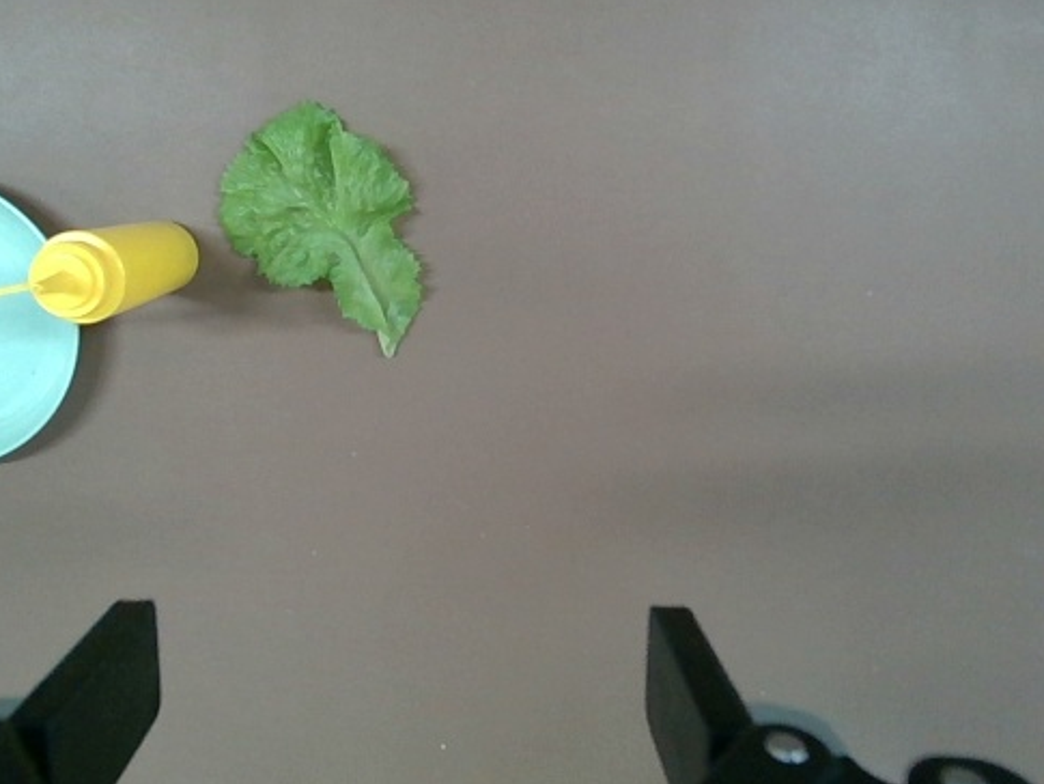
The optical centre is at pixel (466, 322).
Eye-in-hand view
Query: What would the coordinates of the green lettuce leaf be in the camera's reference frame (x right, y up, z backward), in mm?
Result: (-98, 83, -542)
